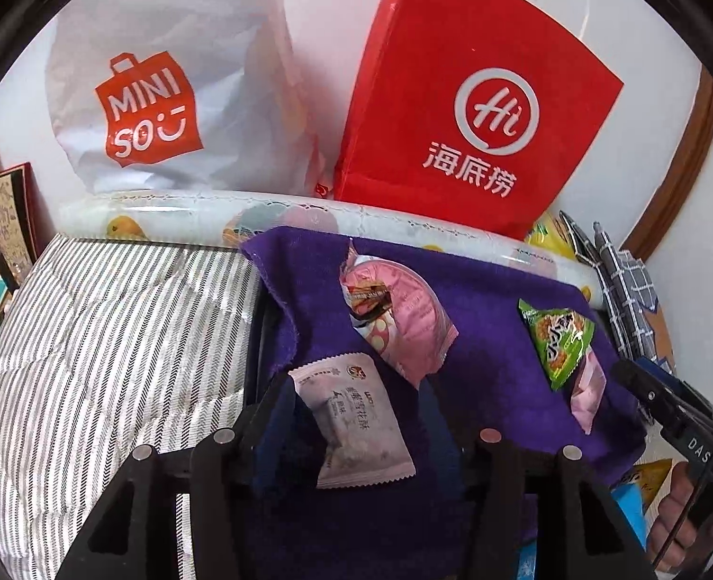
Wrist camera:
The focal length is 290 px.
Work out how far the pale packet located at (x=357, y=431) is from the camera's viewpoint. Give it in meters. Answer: 0.125m
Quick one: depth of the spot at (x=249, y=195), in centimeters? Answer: 19.5cm
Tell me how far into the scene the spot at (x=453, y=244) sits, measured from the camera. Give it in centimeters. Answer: 22.9cm
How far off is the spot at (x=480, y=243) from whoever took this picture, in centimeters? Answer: 23.7cm
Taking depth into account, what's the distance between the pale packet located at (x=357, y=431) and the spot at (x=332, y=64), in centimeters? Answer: 34.6cm
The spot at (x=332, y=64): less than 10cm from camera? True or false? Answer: False
